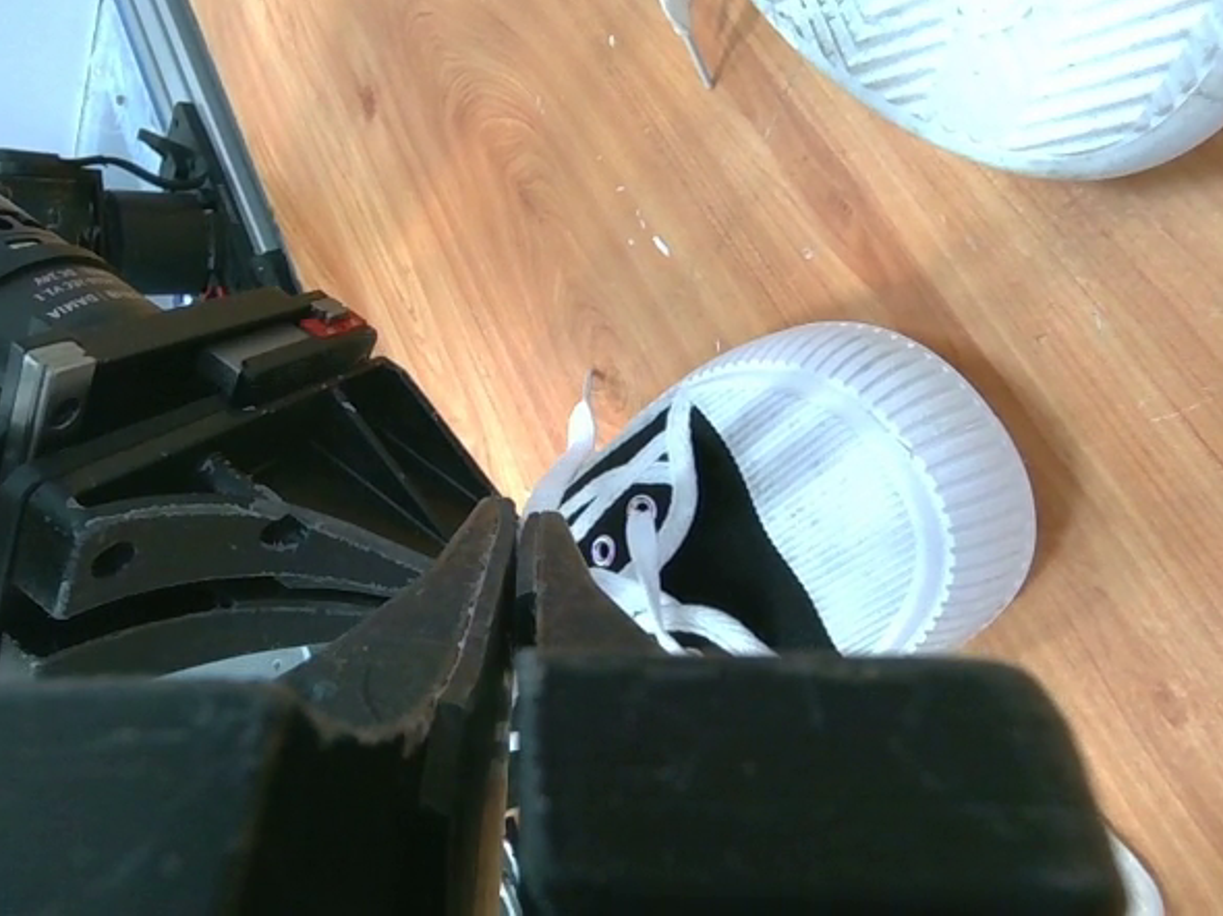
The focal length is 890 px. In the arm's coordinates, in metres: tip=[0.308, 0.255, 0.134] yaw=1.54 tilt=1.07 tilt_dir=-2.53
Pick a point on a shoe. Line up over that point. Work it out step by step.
Shoe: pixel (801, 512)
Going straight down, the gripper lands at: (792, 467)
Error right in the picture: about 0.002 m
Error up in the picture: about -0.010 m
Picture right, in the arm's axes = (cos(yaw), sin(yaw)) = (cos(1.54), sin(1.54)) = (0.031, 1.000)
Picture up, in the arm's axes = (-sin(yaw), cos(yaw)) = (-1.000, 0.031)
Move = error right * picture right + error up * picture up = 0.002 * (0.031, 1.000) + (-0.010) * (-1.000, 0.031) = (0.010, 0.002) m
Target = tip + move = (0.308, 0.255) + (0.010, 0.002) = (0.318, 0.257) m
Length of the move = sqrt(0.010^2 + 0.002^2) = 0.010 m
Lined up before the move (within 0.02 m)? 0.010 < 0.02, so yes
